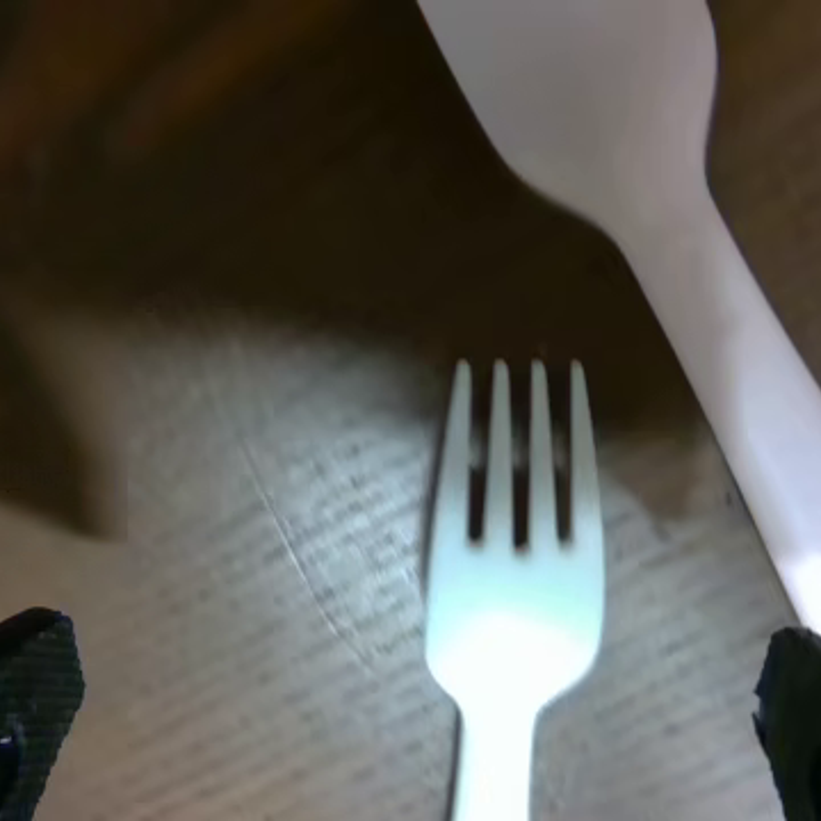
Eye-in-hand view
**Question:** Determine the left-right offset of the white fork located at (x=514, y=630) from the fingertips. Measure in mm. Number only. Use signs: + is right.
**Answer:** 15

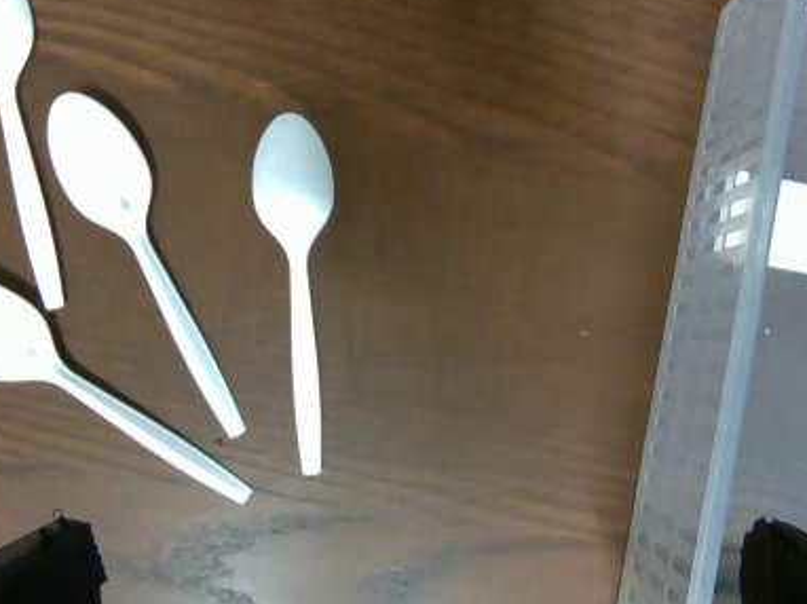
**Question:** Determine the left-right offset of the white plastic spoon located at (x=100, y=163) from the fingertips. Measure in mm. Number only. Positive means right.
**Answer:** -141

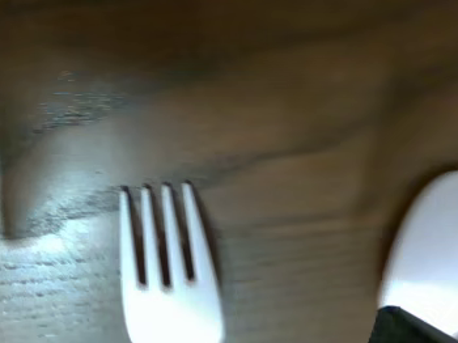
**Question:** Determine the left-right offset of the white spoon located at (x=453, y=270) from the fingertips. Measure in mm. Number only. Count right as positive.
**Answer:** 78

